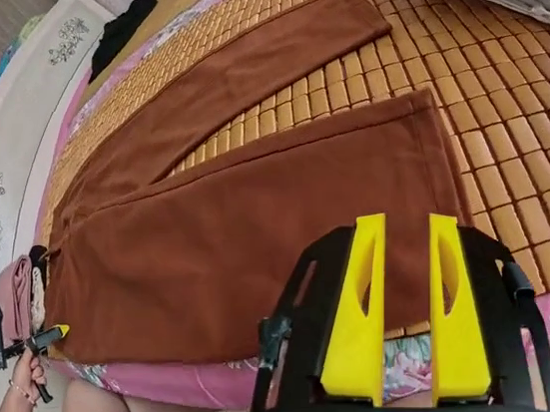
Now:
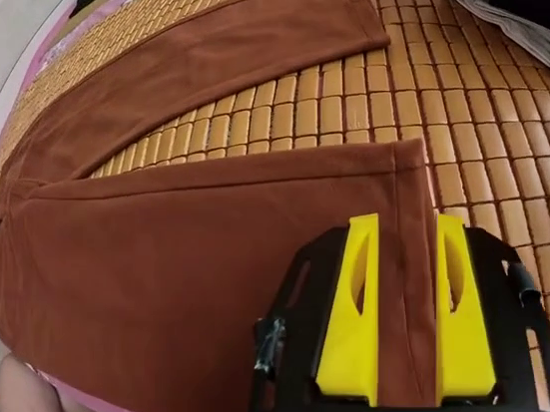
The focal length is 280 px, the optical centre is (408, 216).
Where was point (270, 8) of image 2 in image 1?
[285, 26]
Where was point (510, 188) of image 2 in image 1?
[513, 109]
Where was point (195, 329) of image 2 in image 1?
[268, 274]
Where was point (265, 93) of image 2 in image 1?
[299, 87]
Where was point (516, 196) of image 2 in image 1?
[520, 114]
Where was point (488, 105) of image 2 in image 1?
[482, 54]
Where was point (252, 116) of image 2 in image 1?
[293, 105]
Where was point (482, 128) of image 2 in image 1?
[481, 71]
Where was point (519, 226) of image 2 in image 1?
[527, 137]
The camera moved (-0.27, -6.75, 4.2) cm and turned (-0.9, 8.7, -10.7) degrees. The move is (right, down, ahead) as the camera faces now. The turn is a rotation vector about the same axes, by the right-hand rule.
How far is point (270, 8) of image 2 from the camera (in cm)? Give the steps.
Match in image 1: (285, 26)
Lens distortion: too large to triangulate
Depth by eye ≈ 29.5 cm
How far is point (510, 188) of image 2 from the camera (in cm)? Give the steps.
Match in image 1: (513, 109)
Lens distortion: too large to triangulate
Depth by eye ≈ 22.2 cm
